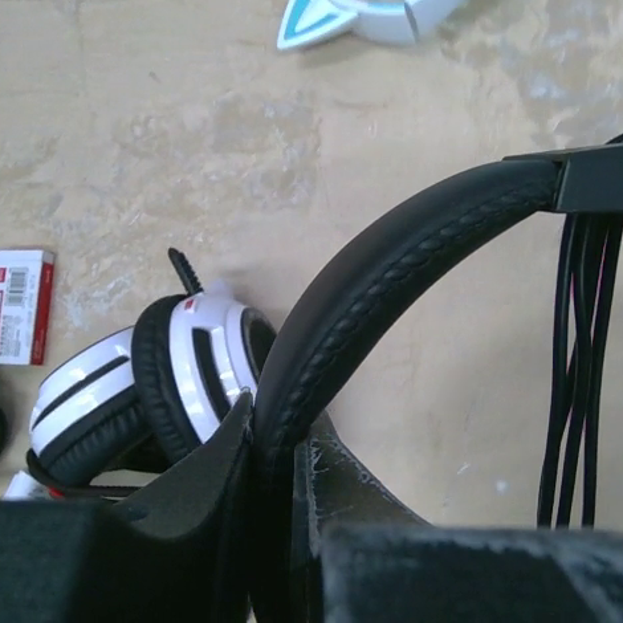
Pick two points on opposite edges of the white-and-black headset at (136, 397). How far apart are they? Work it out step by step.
Real size: about 12.7 cm
Edges: (50, 487), (234, 297)
Size in pixels = sqrt((234 - 50)^2 + (487 - 297)^2) = 264 px
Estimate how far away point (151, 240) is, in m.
0.372
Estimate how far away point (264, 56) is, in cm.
37.9
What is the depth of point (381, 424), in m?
0.328
